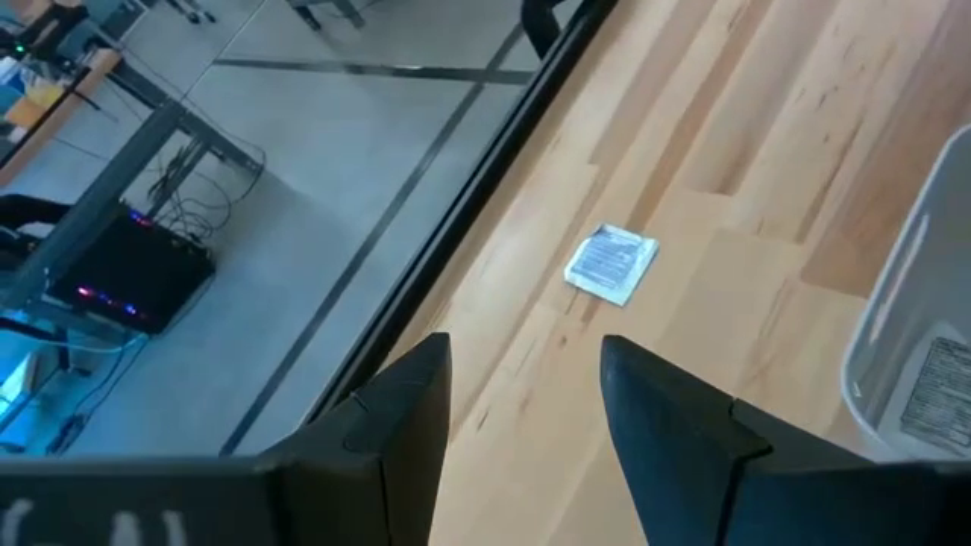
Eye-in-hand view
Distance from the end of the fingers to the square white sachet, please.
Answer: Around 0.234 meters
